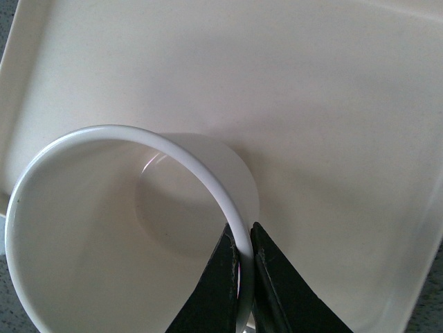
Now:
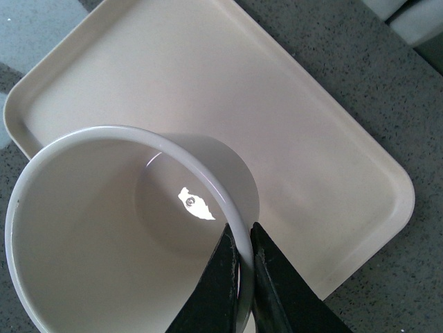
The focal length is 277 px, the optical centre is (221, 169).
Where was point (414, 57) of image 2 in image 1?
out of view
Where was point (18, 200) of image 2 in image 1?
moved
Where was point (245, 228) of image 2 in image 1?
on the gripper
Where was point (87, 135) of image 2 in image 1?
moved
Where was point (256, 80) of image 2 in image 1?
[208, 46]
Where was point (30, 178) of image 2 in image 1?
moved
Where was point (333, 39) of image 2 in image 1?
out of view
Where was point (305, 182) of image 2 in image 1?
[305, 125]
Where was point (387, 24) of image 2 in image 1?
out of view
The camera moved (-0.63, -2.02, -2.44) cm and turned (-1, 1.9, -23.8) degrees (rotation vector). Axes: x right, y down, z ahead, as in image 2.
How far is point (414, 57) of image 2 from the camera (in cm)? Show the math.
Same point in image 1: out of view, so can't triangulate
Depth ~ 22.6 cm
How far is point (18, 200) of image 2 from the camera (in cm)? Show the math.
Same point in image 1: it moved, so can't triangulate
Depth ~ 9.4 cm
